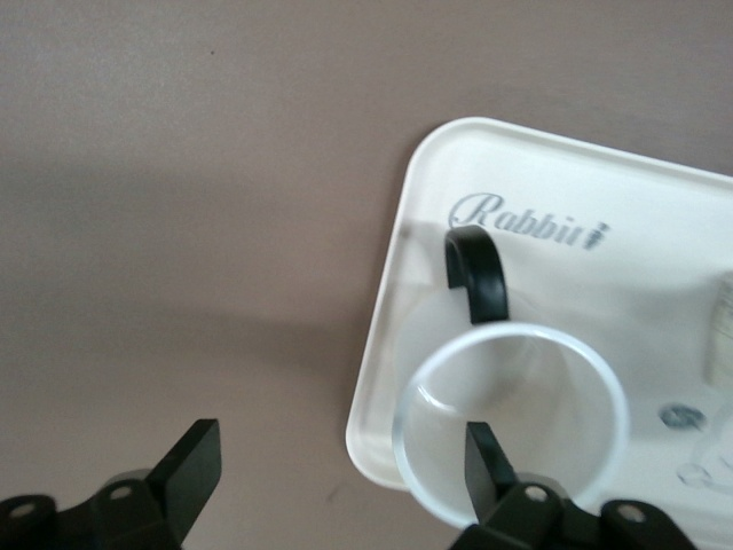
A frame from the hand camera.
1. Can you tell if the tray @ (550,173) is more than 20 inches away from the camera? Answer in JSON.
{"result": false}
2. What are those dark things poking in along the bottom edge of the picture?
They are the black fingers of a gripper, with screws visible on them.
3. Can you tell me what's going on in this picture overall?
Two black gripper fingers reach in from the bottom edge, over a plain brownish-grey surface. On the right is a white tray with silvery lettering, holding a translucent white cup with a black handle. Another pale object is partly visible at the right edge.
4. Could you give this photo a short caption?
Gripper reaching toward a cup on a tray
5. How long would a straight line from the tray @ (550,173) to point (594,521) be? (Unit: inches) Answer in JSON.
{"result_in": 7.0}
6. What's the camera depth reading for point (573,110)? (Unit: inches) Answer in JSON.
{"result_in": 9.1}
